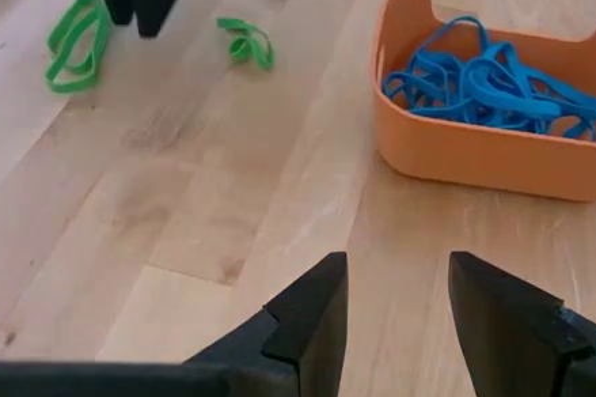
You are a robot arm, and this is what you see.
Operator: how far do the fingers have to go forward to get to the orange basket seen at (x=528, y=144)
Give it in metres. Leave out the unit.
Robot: 0.102
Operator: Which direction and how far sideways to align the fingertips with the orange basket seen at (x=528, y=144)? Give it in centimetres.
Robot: 6.7 to the right
